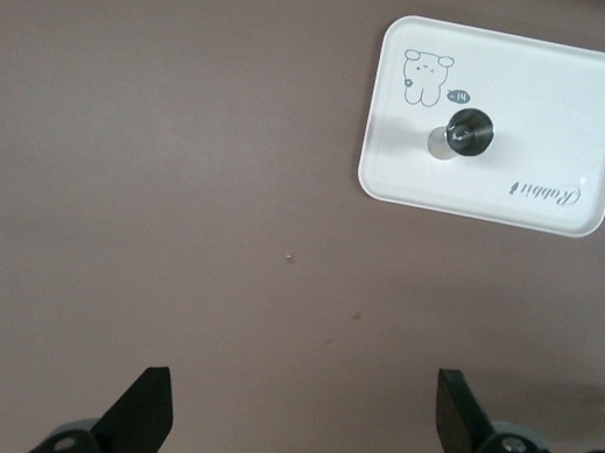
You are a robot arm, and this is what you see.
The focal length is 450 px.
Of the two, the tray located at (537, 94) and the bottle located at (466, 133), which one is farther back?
the tray
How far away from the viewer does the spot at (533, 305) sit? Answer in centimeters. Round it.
56 centimeters
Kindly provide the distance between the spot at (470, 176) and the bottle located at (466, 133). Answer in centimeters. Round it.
13 centimeters
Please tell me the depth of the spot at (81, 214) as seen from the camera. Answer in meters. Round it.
0.59 meters
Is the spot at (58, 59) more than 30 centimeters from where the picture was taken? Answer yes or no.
yes
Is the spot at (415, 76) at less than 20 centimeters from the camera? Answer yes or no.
no
